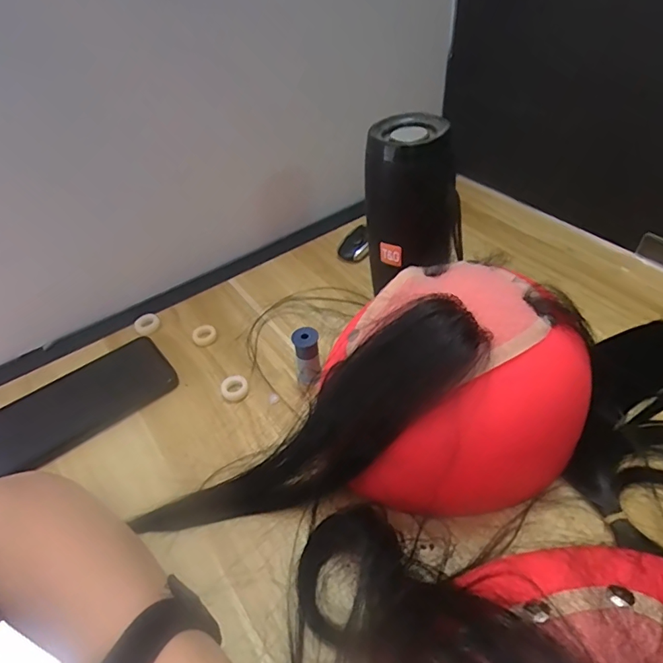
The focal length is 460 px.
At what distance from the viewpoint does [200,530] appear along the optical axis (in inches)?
12.61

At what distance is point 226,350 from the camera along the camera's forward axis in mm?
442

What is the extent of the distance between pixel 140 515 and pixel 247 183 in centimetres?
31.3

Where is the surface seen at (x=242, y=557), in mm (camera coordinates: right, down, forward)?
(-59, 149, 304)

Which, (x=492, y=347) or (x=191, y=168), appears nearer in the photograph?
(x=492, y=347)

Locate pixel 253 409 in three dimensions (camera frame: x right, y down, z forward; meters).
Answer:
(-0.066, 0.066, 0.392)

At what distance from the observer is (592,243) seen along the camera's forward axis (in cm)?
49.3

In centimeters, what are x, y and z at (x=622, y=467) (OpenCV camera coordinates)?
(20.5, 9.6, 32.6)

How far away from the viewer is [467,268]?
0.313m

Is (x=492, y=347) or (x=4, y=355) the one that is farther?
(x=4, y=355)

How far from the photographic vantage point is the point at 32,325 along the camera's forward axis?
0.431m

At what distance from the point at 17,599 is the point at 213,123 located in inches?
12.84

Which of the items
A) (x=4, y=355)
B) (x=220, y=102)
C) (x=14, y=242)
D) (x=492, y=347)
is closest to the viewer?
(x=492, y=347)

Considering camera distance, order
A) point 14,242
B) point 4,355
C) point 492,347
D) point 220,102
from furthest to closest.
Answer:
point 4,355 → point 220,102 → point 14,242 → point 492,347

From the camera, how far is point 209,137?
14.07 inches

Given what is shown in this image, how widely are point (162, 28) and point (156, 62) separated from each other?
1.6 cm

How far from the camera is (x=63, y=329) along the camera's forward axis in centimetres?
46.2

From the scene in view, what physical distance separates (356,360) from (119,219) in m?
0.209

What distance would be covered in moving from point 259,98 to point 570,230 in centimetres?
35.1

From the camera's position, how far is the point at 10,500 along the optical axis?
27.4cm

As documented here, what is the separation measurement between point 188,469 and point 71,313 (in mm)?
208

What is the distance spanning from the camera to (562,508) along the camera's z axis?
31.0 cm

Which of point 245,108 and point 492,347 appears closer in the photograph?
point 492,347
